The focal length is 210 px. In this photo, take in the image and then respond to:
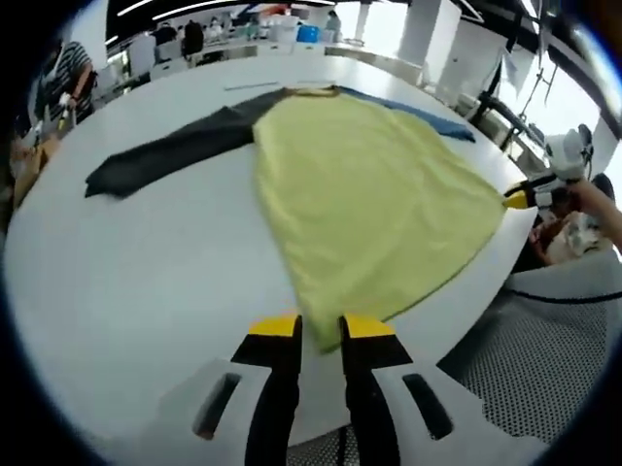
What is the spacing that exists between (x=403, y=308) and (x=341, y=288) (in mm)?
51

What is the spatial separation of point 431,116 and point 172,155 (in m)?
0.541

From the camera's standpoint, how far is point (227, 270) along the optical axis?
138 mm

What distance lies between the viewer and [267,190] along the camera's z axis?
0.186 metres

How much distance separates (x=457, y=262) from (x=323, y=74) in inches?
24.33

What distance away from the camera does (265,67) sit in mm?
521

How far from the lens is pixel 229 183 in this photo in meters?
0.188

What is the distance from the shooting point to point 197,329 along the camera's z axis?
109 millimetres

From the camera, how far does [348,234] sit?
0.555 ft

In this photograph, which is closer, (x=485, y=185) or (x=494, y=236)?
(x=494, y=236)

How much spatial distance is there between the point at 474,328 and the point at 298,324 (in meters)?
0.157

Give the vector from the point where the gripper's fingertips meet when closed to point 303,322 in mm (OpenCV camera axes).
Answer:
(-8, 12, 1)

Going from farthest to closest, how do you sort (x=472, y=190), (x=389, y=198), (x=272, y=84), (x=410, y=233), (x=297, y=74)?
1. (x=297, y=74)
2. (x=272, y=84)
3. (x=472, y=190)
4. (x=389, y=198)
5. (x=410, y=233)

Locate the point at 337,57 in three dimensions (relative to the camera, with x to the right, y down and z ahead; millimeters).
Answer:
(97, -911, 817)

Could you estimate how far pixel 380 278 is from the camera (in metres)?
0.149

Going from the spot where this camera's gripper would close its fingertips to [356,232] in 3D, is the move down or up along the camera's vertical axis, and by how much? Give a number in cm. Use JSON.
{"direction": "up", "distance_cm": 4.7}

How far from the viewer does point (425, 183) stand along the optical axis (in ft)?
0.739

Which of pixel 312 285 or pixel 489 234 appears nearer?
pixel 312 285

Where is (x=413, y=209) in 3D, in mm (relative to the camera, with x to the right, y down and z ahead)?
(97, -20, 197)

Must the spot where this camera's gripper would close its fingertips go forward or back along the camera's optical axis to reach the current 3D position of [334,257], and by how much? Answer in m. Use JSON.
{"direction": "forward", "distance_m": 0.031}

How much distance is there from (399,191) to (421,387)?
0.636 feet

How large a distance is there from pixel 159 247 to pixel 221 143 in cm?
14.9

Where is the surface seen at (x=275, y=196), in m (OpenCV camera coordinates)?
(-0.040, -0.029, 0.183)

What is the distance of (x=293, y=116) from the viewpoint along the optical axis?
0.276 meters

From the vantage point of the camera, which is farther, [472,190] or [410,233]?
[472,190]

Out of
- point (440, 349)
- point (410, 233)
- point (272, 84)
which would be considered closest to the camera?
point (440, 349)

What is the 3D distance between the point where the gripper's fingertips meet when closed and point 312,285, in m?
0.019
